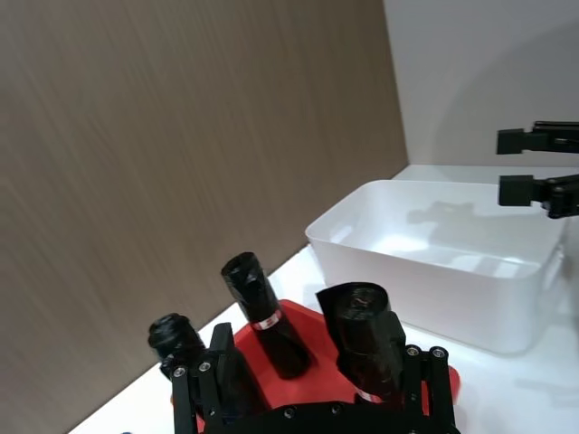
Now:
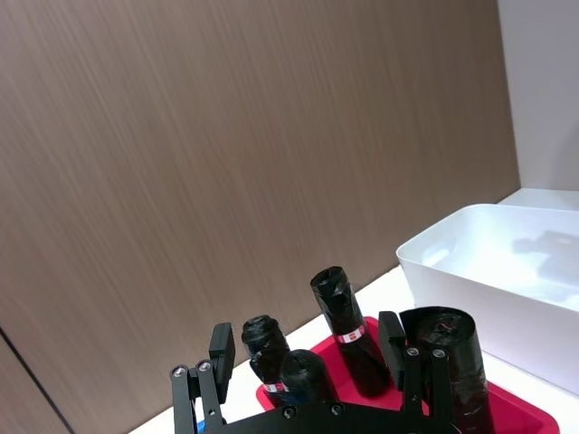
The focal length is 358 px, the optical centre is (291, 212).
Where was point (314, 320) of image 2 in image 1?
[227, 310]
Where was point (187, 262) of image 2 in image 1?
[75, 265]
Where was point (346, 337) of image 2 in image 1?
[262, 324]
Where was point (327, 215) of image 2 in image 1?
[234, 200]
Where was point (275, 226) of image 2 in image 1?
[177, 215]
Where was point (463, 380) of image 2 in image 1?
[379, 349]
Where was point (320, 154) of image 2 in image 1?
[222, 135]
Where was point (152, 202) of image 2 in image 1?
[21, 198]
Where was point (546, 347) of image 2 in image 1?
[442, 306]
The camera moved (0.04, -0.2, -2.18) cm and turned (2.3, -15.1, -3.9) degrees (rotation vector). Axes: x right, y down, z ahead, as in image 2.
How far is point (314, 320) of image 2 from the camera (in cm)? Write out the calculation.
Same point in image 1: (227, 310)
Lens distortion: small
With the camera's turn undone = (227, 310) rotated by (-2.3, 15.1, 3.9) degrees = (315, 323)
Parallax in y = 323 - 320 = 3 px, too small to triangulate
Estimated depth: about 63.4 cm
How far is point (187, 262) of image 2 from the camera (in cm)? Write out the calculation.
Same point in image 1: (75, 265)
Lens distortion: small
With the camera's turn undone = (75, 265) rotated by (-2.3, 15.1, 3.9) degrees = (184, 263)
Parallax in x = 184 - 187 = -3 px, too small to triangulate
Estimated depth: about 52.2 cm
